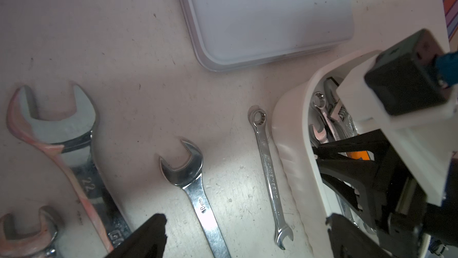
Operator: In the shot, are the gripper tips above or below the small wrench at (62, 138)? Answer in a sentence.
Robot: In the shot, the gripper tips are below the small wrench at (62, 138).
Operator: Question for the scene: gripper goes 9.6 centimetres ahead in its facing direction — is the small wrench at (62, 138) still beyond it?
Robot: No
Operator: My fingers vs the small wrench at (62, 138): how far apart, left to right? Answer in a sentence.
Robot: The left/right displacement of the small wrench at (62, 138) relative to the tool tip is 12.7 centimetres to the left.
